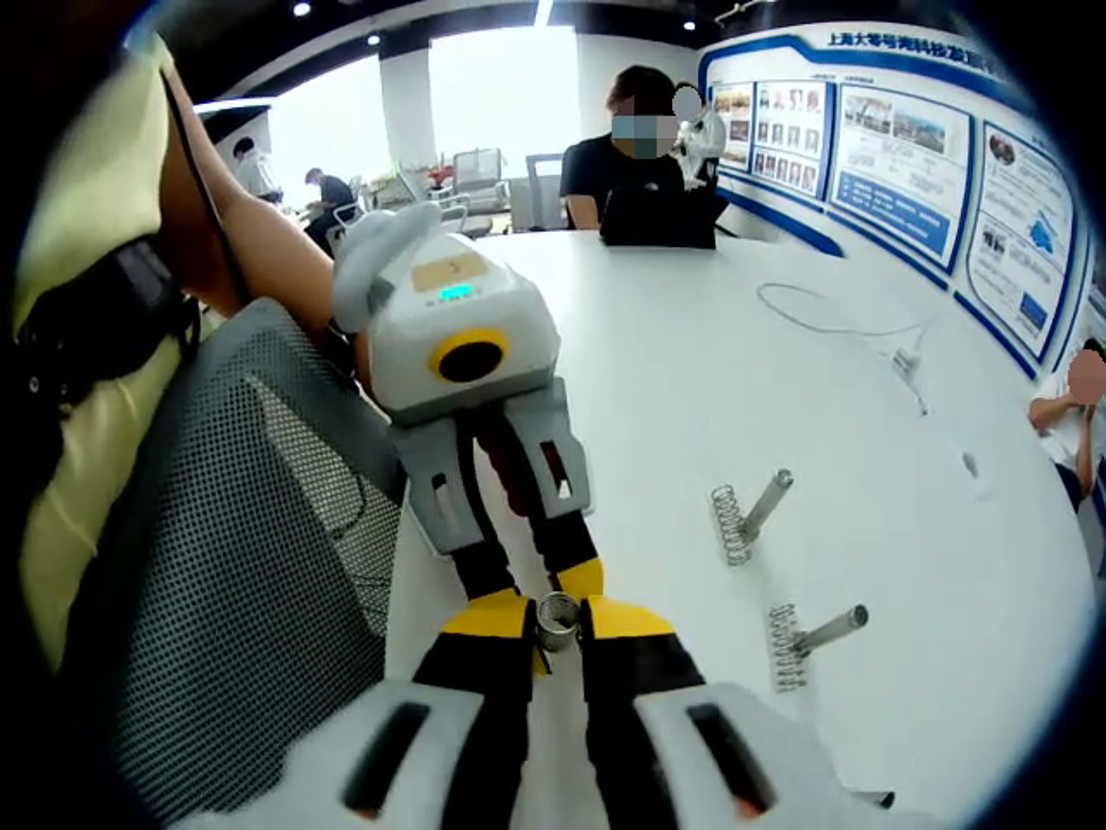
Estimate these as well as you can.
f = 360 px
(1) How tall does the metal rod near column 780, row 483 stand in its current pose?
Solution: 2.3 inches
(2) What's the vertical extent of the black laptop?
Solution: 3.9 inches
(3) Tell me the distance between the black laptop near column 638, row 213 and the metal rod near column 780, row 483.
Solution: 21.9 inches
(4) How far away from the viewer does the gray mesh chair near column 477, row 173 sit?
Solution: 103.5 inches
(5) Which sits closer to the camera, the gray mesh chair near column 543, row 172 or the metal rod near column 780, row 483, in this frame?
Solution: the metal rod
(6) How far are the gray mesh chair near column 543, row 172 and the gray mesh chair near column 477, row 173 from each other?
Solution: 82.1 inches
